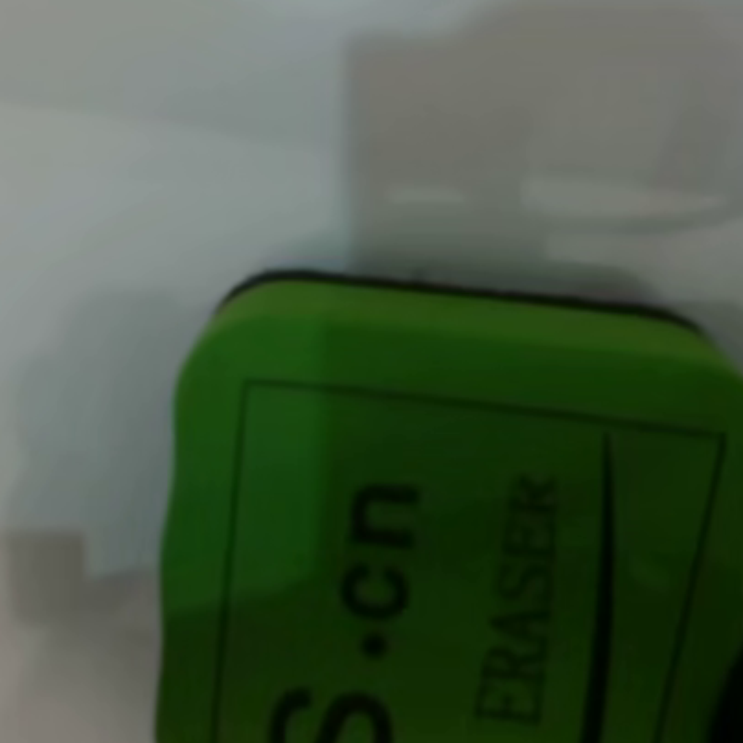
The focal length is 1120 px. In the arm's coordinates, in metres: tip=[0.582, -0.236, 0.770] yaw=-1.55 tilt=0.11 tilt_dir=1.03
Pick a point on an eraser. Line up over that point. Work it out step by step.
Eraser: at (471, 605)
Going straight down, the gripper lands at: (313, 670)
Error right in the picture ≈ 0.017 m
Error up in the picture ≈ 0.009 m
Picture right, in the arm's axes = (cos(yaw), sin(yaw)) = (cos(-1.55), sin(-1.55)) = (0.021, -1.000)
Picture up, in the arm's axes = (-sin(yaw), cos(yaw)) = (1.000, 0.021)
Move = error right × picture right + error up × picture up = 0.017 × (0.021, -1.000) + 0.009 × (1.000, 0.021) = (0.009, -0.017) m
Target = tip + move = (0.582, -0.236) + (0.009, -0.017) = (0.591, -0.253) m
Distance to move = √(0.009² + (-0.017)²) = 0.019 m
Lined up before moving (within 0.02 m)? 0.019 < 0.02, so yes
